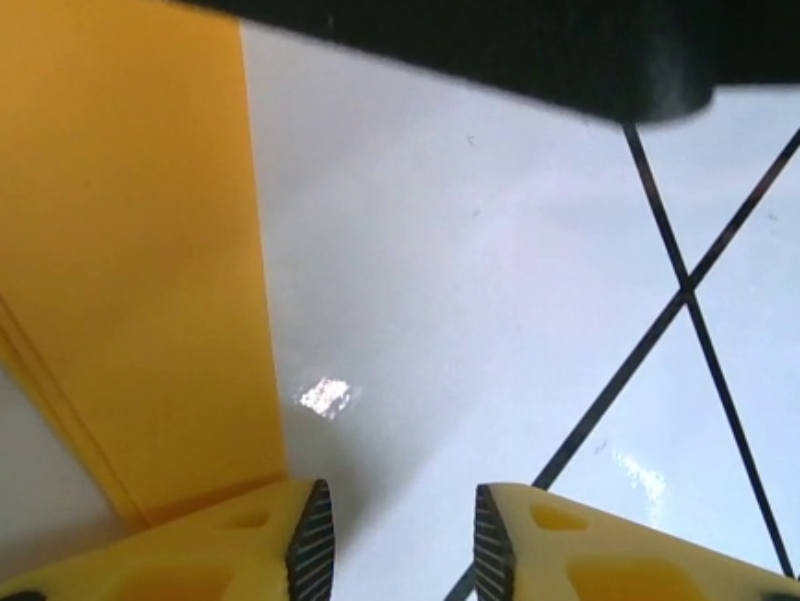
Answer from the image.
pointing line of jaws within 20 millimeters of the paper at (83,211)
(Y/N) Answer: N
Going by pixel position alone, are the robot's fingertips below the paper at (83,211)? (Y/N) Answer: Y
